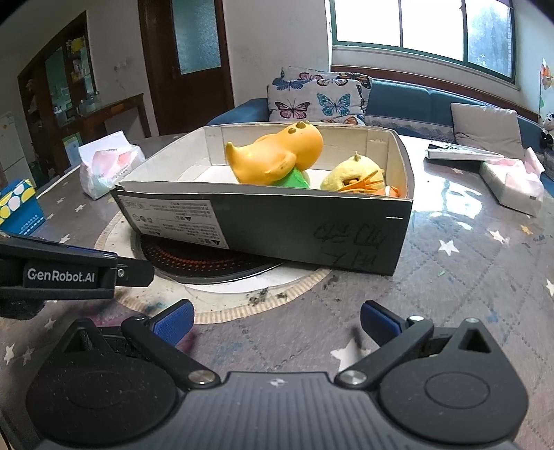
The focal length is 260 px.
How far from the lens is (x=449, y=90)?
5.001 ft

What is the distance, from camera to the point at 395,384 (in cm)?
4.9

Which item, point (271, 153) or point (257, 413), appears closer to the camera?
point (257, 413)

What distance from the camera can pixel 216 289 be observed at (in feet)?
0.68

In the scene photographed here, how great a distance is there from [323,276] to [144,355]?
15.7 centimetres

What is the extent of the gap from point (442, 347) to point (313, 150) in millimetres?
195

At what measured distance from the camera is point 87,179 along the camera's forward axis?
34.0 cm

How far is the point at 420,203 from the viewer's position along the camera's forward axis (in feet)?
0.91

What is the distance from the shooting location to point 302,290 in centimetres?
19.5

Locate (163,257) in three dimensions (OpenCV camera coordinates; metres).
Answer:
(-0.113, 0.017, 0.243)

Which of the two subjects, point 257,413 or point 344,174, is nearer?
point 257,413

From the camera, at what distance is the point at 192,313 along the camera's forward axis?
0.12m

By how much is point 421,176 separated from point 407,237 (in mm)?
163

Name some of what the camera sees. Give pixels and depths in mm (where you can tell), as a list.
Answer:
- tissue pack (108,166): 370 mm
- orange rubber duck (277,156): 216 mm
- dark cardboard box (277,225): 190 mm
- blue carton (21,207)
- remote (456,152): 340 mm
- green toy (294,180): 219 mm

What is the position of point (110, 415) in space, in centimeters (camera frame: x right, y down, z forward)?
(-3.4, 3.6, 3.5)

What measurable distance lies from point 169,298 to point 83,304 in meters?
0.10

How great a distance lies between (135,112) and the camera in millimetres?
2063

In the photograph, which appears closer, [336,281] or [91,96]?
[336,281]
